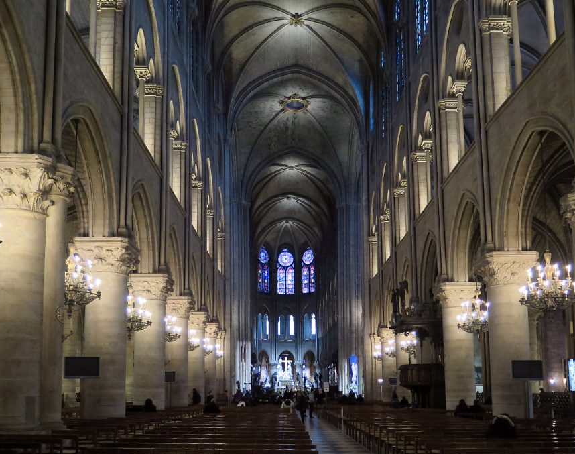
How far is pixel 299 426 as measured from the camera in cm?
1420

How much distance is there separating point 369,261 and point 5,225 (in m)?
34.8

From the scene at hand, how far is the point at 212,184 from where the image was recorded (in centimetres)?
4015

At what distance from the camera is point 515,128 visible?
1719 cm

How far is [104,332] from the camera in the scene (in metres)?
17.6

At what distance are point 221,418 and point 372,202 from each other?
26.8 m

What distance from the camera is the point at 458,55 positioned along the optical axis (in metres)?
23.0

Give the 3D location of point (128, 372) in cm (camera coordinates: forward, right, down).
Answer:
(3948, -888, 811)

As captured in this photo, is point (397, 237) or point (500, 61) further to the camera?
point (397, 237)

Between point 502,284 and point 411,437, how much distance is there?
6.96 m

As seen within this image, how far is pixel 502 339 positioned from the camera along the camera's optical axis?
18254mm

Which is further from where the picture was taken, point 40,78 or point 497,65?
point 497,65

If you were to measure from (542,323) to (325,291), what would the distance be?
1711 inches

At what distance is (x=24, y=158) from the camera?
38.6 feet

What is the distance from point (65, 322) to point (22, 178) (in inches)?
918

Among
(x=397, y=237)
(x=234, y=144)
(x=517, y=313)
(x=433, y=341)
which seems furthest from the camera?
(x=234, y=144)

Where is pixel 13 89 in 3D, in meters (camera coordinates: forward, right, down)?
(11.91, -4.60, -2.31)

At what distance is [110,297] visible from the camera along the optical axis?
58.4 ft

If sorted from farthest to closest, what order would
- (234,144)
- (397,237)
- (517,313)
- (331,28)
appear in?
1. (234,144)
2. (331,28)
3. (397,237)
4. (517,313)

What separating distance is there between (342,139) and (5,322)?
4545 centimetres

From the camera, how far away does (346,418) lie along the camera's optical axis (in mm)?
26299

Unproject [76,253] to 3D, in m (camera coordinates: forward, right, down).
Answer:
(17.48, -5.20, 0.65)

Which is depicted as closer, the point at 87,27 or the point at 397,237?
the point at 87,27
